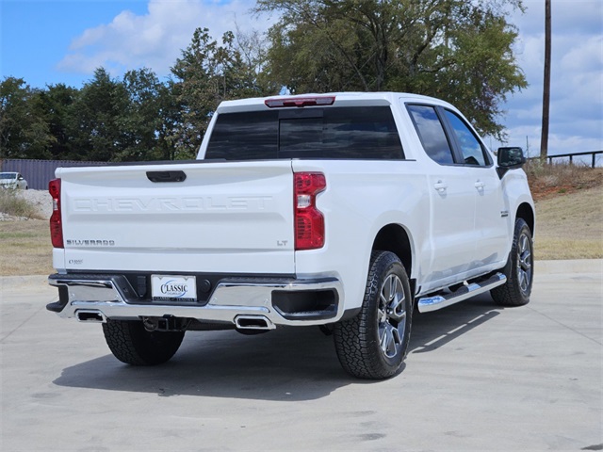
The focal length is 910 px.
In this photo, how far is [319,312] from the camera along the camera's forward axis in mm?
5738

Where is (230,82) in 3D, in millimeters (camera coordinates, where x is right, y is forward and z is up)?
(-4659, 59281, 9411)

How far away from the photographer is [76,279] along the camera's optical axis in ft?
20.6

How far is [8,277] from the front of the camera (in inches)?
505

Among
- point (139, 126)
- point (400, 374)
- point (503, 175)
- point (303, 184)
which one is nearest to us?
point (303, 184)

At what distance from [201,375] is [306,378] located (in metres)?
0.85

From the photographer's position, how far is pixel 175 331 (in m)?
7.32

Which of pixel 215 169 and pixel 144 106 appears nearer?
pixel 215 169

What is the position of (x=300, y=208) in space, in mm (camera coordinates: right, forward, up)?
(-9, 5645, 109)

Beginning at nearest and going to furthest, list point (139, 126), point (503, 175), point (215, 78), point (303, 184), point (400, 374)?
point (303, 184) → point (400, 374) → point (503, 175) → point (215, 78) → point (139, 126)

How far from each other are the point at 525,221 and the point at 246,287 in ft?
18.1

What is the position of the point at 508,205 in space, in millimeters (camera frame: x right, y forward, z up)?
(2140, 9367, 210)

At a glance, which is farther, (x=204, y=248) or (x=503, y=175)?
(x=503, y=175)

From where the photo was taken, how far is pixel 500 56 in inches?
1702

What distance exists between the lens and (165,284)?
6.04 m

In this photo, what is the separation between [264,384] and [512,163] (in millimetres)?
3959

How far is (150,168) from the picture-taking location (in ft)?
19.8

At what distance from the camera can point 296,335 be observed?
28.2ft

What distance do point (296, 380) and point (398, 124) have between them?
2.27 m

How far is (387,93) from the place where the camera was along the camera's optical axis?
7496mm

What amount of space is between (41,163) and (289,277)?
61.7m

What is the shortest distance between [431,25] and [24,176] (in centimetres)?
3328
